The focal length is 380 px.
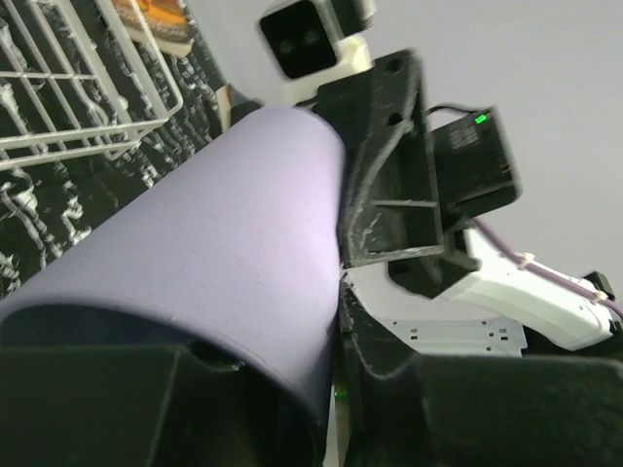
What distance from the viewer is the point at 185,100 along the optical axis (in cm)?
59.5

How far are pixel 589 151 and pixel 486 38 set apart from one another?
24.2 cm

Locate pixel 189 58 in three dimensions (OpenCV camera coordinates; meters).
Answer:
(-0.208, -0.301, 0.635)

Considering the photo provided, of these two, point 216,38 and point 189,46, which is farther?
point 216,38

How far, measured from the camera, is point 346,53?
0.223 meters

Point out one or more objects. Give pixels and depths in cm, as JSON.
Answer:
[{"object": "cup", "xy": [215, 253], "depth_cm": 8.8}]

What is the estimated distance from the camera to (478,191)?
25.7cm

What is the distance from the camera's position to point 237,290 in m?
0.082

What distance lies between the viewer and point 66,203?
1.286ft

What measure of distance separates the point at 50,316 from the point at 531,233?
2.417ft

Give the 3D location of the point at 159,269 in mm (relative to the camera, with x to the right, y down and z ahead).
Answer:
(-32, 7, 79)

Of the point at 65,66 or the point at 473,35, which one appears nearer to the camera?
the point at 65,66

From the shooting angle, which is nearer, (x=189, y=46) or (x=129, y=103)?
(x=129, y=103)

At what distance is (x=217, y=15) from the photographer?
0.744 meters

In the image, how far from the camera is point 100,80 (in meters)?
0.421

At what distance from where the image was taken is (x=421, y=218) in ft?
0.593

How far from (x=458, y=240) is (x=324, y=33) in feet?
0.634

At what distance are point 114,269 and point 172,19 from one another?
65.2 centimetres
